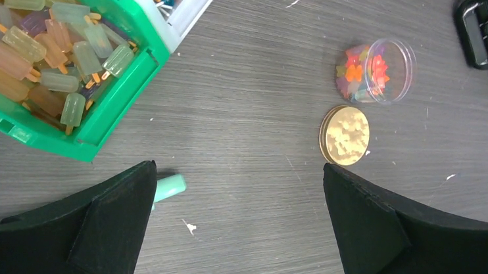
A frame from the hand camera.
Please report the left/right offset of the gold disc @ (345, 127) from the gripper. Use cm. Right by 14.2 centimetres.
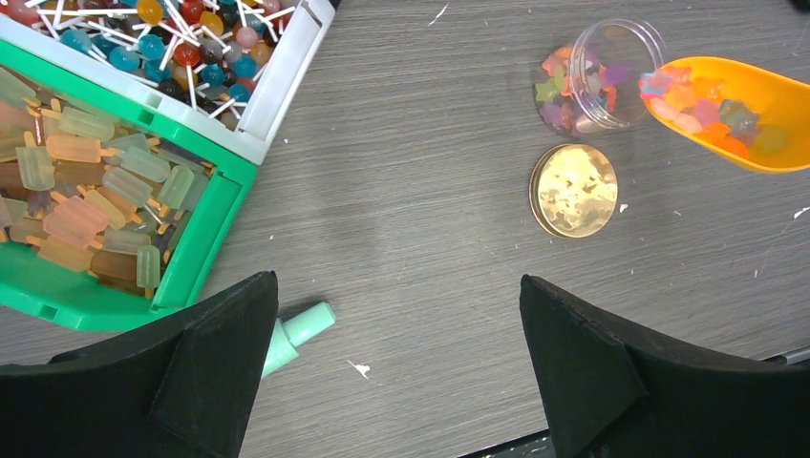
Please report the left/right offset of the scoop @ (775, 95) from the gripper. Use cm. Right by 24.7 centimetres.
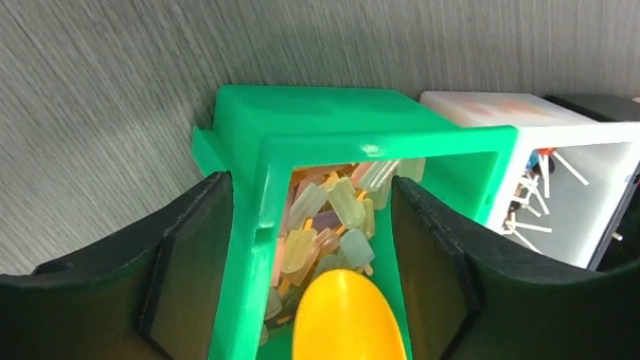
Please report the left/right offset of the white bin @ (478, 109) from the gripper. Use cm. Right by 8.8 centimetres.
